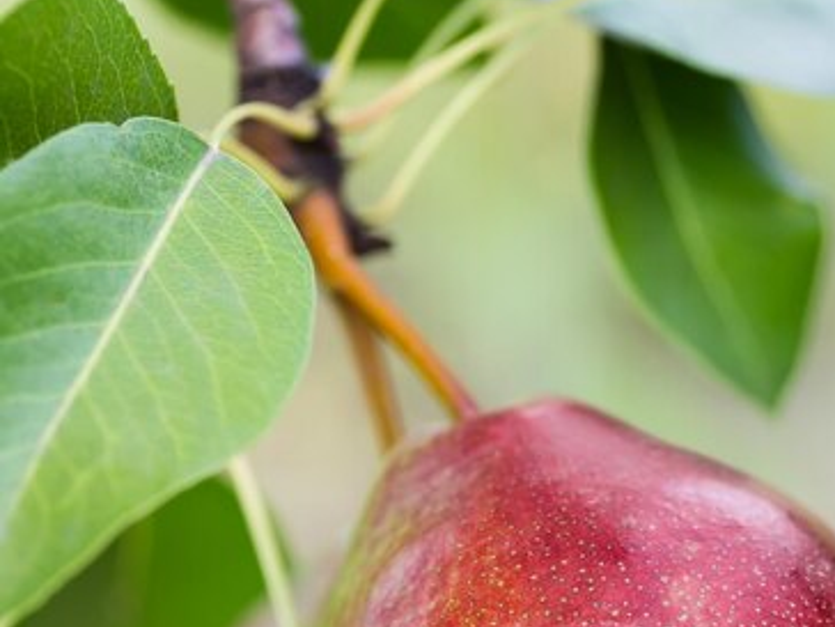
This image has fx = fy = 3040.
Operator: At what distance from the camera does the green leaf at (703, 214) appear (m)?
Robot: 0.441 m
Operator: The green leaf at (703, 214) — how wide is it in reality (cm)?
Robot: 2.8 cm
